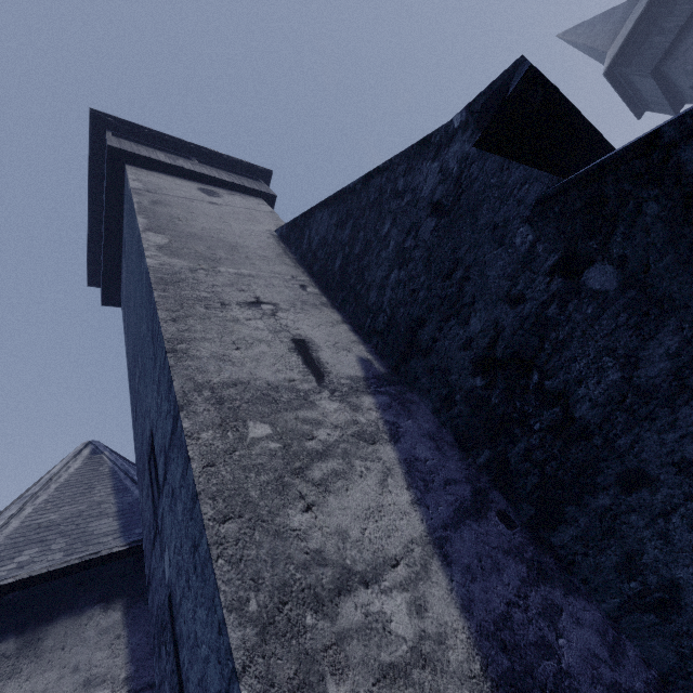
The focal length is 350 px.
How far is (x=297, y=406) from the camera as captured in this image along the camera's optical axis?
3104 mm

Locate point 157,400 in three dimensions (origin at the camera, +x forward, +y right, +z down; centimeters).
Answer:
(355, -194, 55)

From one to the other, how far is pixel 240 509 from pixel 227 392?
3.48 ft

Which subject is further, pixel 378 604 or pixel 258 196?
pixel 258 196

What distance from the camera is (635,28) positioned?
13234mm

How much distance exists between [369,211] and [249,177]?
7.04 m

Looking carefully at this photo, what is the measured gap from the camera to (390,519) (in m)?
2.48

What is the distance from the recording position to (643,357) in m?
2.28

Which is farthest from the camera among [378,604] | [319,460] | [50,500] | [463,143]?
[50,500]

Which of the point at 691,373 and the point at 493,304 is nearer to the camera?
the point at 691,373

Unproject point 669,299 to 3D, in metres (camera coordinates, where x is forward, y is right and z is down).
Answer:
(2.15, 2.01, -0.29)

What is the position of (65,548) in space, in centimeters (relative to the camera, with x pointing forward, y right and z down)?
(512, -415, 298)

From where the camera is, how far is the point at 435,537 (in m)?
2.49

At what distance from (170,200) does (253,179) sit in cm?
435

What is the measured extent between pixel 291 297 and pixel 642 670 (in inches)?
185

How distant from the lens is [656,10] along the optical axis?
12.9 m

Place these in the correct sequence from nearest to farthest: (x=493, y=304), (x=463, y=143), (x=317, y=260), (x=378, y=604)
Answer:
(x=378, y=604) < (x=493, y=304) < (x=463, y=143) < (x=317, y=260)

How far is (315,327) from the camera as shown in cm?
442

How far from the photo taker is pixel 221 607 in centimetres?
174

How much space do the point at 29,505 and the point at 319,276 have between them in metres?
6.49

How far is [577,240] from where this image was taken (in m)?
2.51

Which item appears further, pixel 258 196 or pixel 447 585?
pixel 258 196

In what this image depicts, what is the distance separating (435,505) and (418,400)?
4.35 ft
